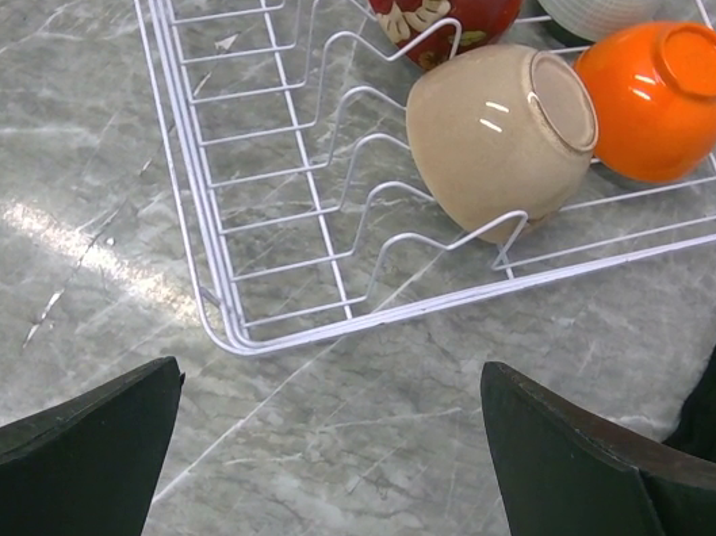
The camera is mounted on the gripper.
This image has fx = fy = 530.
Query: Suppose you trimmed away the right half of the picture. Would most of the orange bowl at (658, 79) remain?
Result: No
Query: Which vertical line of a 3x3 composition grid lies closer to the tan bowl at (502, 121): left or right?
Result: Right
